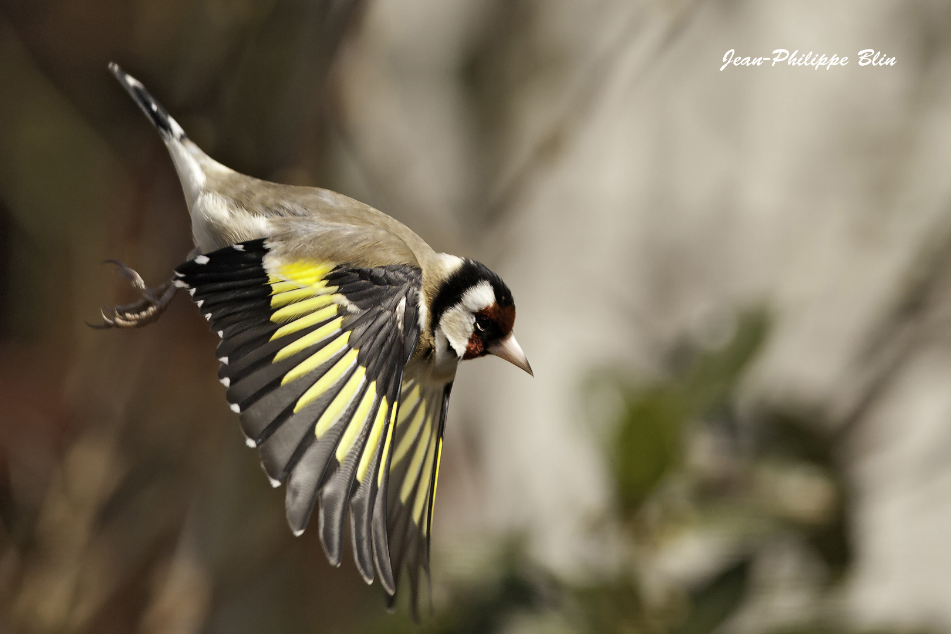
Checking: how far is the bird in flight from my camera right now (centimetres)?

About 29.3 cm.

